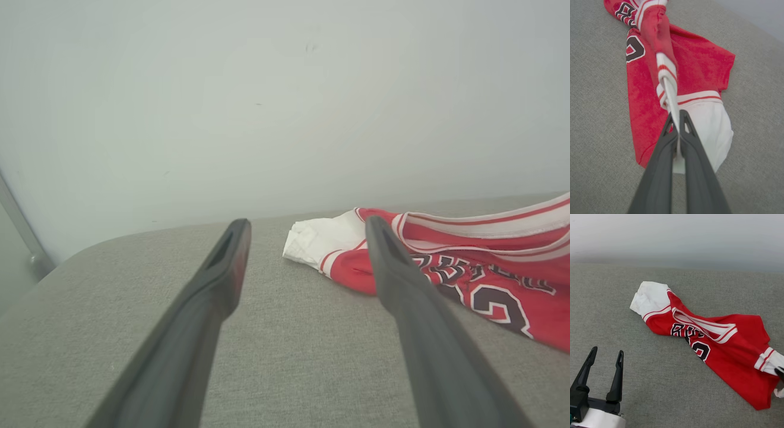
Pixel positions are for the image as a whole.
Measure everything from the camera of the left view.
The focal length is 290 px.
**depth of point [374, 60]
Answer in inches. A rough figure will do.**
approx. 20 in

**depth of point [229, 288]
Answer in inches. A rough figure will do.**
approx. 3 in

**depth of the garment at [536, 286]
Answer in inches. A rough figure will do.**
approx. 9 in

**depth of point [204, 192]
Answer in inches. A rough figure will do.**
approx. 25 in

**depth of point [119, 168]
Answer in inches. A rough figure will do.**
approx. 25 in

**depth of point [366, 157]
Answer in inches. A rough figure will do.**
approx. 24 in

